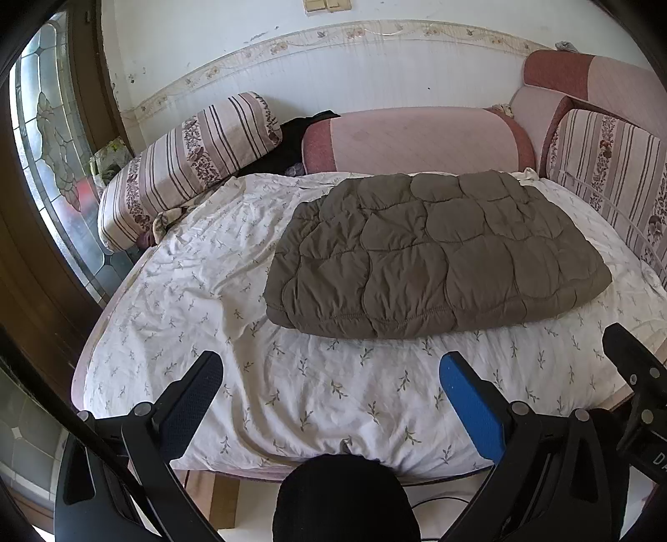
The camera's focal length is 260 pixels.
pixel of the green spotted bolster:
no green spotted bolster in this image
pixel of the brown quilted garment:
x=433, y=254
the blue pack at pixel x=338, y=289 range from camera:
not found
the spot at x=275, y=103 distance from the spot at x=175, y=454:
1121 millimetres
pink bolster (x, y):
x=417, y=138
